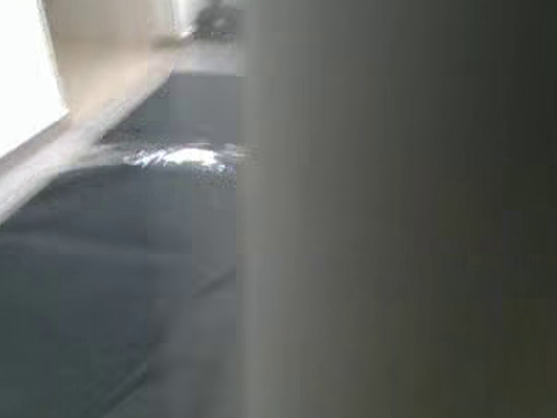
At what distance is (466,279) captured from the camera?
0.06 metres

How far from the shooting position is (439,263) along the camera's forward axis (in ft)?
0.21

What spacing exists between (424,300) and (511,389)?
1.7cm

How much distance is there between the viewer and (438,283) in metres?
0.06

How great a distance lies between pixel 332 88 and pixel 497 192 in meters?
0.02

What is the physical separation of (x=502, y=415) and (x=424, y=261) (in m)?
0.03

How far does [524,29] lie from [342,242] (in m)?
0.03

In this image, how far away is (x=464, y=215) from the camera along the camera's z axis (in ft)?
0.20

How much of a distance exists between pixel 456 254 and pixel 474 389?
0.77 inches

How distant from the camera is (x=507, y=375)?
0.07 m

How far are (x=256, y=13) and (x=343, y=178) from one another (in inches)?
0.79

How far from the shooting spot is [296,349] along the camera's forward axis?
0.245 feet

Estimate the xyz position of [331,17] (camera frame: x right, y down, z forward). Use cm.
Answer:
(0.5, -2.0, 5.8)

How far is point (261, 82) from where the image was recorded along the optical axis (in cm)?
6.4

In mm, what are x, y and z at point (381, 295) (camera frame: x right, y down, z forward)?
(12, 10, 66)

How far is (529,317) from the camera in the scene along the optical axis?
0.06 metres

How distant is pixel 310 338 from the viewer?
73 mm

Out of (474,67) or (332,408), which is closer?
(474,67)

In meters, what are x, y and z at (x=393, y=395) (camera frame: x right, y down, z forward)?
(0.015, 0.024, 0.072)
